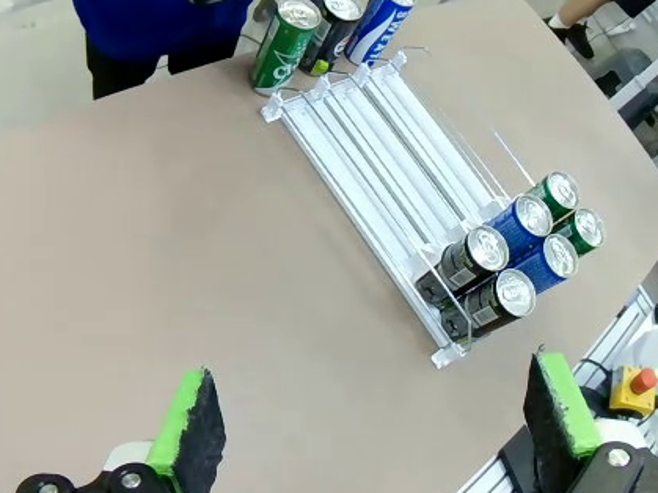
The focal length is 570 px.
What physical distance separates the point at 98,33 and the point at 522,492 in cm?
100.1

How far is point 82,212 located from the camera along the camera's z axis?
1.811 ft

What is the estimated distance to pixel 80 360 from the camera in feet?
1.637

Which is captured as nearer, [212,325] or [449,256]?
[212,325]

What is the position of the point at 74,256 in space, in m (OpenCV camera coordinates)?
(-0.254, 0.012, 0.533)

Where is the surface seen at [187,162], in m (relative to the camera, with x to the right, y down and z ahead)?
(-0.158, -0.093, 0.620)

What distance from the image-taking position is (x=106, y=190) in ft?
1.875

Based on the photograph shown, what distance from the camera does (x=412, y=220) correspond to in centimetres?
70.4

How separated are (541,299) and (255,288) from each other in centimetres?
39.8

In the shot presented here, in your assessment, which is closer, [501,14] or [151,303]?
[151,303]

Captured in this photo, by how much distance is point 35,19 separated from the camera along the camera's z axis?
5.279 ft

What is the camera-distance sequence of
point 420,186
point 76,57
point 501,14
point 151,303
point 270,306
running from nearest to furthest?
1. point 151,303
2. point 270,306
3. point 420,186
4. point 501,14
5. point 76,57

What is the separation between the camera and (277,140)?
0.678 m

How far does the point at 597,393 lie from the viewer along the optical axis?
90.1 centimetres

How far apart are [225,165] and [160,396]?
0.269 meters

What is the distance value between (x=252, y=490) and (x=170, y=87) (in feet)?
1.517

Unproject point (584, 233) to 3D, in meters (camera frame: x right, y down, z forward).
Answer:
(0.298, -0.013, 0.618)

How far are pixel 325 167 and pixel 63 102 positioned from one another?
121.6 centimetres

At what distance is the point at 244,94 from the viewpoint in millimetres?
686

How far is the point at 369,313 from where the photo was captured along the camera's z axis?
0.636 m

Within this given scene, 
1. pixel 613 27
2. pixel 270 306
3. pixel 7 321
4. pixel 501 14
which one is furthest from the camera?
pixel 613 27

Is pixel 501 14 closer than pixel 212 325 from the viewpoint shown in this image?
No

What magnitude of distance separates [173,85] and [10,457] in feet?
1.490
